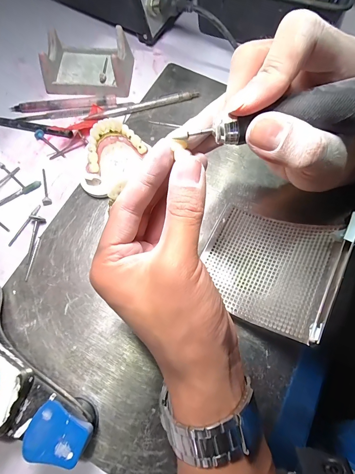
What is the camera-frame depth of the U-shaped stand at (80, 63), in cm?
31.2
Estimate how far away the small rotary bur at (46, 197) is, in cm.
27.9
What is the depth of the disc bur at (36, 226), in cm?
25.8
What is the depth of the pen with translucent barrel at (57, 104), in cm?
31.0
